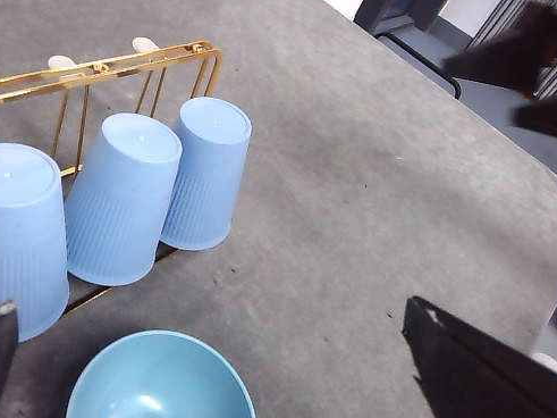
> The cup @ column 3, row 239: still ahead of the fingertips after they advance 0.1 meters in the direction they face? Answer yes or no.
yes
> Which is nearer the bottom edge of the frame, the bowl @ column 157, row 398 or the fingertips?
The bowl @ column 157, row 398 is closer to the bottom edge than the fingertips.
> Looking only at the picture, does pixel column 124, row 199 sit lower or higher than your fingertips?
Pixel column 124, row 199 is higher in the picture.
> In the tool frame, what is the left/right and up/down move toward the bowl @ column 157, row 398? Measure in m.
Shift 0.041 meters to the left and 0.195 meters down.
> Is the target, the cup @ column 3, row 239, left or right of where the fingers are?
Hmm, left.
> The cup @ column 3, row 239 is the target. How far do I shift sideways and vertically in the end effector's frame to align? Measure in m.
To line the gripper up with the cup @ column 3, row 239 in its own frame, it should move 0.117 meters to the left and 0.055 meters down.
